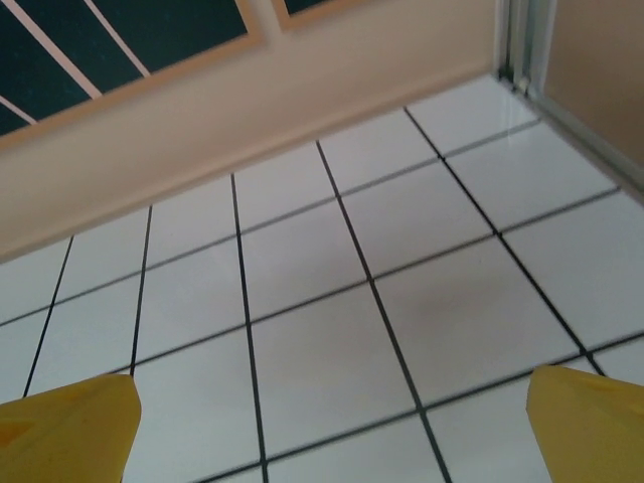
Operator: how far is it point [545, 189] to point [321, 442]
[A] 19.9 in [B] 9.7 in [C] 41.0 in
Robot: B
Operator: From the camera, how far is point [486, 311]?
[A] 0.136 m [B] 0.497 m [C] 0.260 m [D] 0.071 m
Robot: C
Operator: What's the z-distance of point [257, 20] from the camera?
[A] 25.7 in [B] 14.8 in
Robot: B
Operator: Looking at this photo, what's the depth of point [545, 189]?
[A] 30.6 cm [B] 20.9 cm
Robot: A
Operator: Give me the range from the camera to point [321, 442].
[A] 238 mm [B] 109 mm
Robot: A
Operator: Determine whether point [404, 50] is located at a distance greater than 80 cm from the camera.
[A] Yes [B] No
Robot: B
